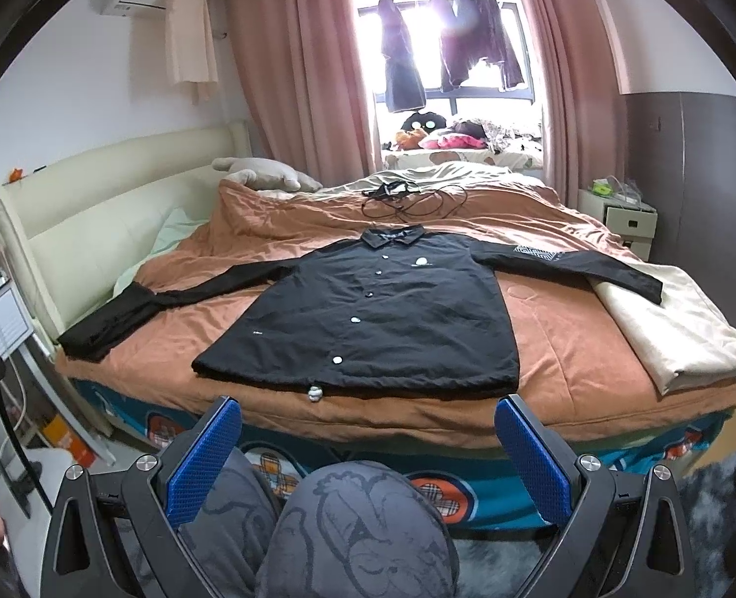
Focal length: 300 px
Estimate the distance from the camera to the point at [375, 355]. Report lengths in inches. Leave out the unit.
15.9
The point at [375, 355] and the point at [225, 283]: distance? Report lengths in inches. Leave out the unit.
21.1
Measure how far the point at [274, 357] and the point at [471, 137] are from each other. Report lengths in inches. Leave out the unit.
75.6
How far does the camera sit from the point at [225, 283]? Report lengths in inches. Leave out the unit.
29.6
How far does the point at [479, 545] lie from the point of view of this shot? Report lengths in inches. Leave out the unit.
18.2
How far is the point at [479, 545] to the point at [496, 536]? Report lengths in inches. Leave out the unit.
1.7
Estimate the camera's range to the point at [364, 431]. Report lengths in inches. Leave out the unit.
13.7
